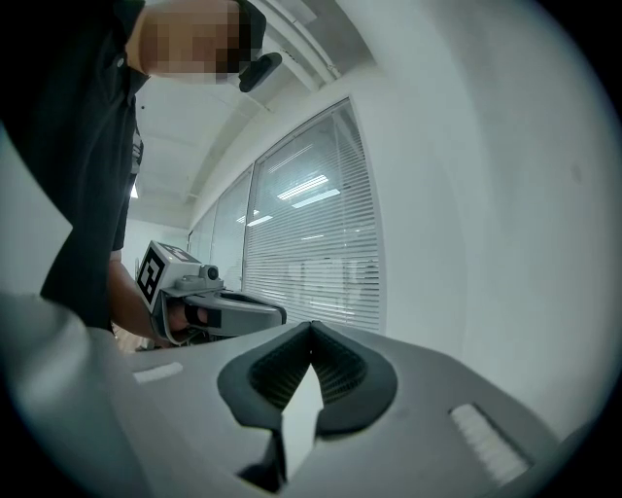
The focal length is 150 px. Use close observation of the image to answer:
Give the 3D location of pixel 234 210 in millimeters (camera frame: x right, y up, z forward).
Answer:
(-875, 426, 1545)

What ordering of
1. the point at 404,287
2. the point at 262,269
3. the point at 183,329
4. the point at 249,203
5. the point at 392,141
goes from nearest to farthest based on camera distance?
1. the point at 183,329
2. the point at 404,287
3. the point at 392,141
4. the point at 262,269
5. the point at 249,203

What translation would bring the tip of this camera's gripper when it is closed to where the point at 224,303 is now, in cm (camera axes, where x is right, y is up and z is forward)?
(-8.2, -0.4, 2.5)

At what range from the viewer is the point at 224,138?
2009 mm

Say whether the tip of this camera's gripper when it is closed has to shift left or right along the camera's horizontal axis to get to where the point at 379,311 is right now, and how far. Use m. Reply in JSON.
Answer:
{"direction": "right", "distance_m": 0.279}

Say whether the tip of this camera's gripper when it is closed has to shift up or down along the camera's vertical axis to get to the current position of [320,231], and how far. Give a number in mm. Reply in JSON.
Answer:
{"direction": "up", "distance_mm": 137}

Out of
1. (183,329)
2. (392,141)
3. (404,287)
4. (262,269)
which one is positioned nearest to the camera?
(183,329)

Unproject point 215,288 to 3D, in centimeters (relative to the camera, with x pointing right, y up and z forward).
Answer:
(-13.3, -5.6, 17.9)

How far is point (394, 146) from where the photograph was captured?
54.3 cm

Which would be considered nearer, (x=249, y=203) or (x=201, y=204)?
(x=249, y=203)

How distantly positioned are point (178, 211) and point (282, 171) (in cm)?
407.7

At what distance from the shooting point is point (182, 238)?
345.1 cm

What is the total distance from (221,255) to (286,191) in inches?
47.76

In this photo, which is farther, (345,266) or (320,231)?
(320,231)

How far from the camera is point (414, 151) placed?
484mm

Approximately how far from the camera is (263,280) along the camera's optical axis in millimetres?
1027

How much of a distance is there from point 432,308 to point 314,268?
0.553 m

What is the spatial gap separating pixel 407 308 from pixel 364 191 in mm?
533

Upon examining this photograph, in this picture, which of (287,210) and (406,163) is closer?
(406,163)

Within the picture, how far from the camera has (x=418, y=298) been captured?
1.432ft

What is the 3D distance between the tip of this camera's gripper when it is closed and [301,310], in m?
0.735

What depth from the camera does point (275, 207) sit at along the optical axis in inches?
41.91

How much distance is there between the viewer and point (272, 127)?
130.8 cm

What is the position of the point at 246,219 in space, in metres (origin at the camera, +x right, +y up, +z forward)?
(-0.606, 0.266, 1.294)

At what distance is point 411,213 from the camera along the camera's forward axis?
486 millimetres

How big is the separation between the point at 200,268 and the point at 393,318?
0.601 metres

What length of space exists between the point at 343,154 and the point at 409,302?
80.8 cm
